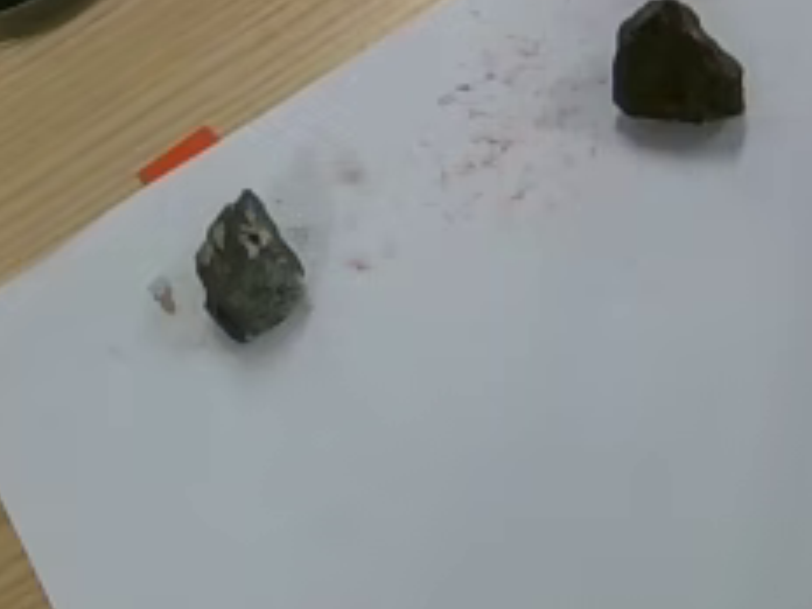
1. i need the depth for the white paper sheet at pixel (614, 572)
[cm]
~25.0 cm.
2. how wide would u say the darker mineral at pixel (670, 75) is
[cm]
~2.4 cm.
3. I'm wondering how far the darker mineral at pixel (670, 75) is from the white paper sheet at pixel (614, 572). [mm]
~98 mm.
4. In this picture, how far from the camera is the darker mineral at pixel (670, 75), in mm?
~279 mm.
